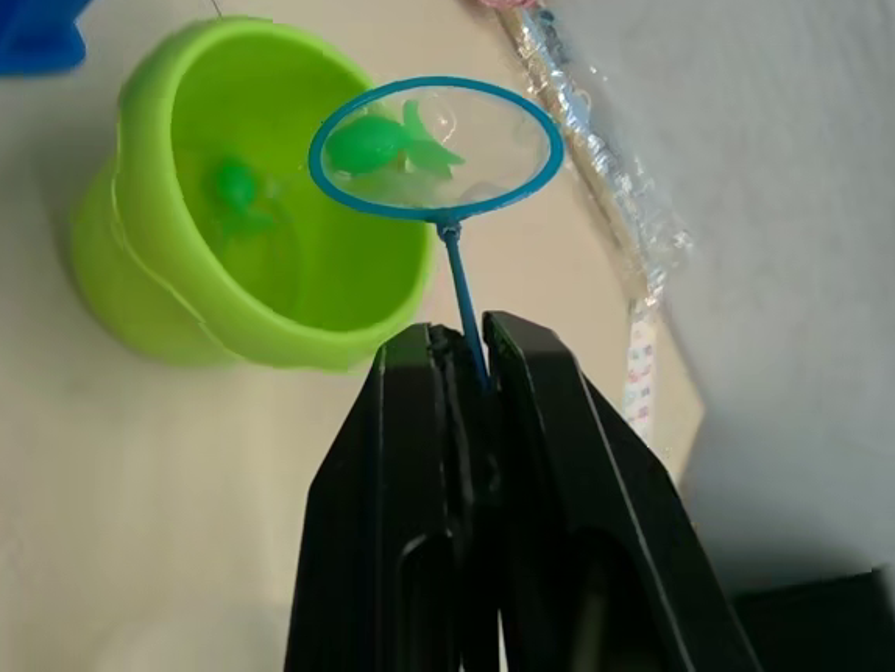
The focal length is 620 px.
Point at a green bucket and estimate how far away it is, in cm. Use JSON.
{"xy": [306, 293], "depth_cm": 26.4}
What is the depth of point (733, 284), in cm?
66.8
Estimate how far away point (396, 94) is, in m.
0.206
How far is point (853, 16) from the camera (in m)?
0.496
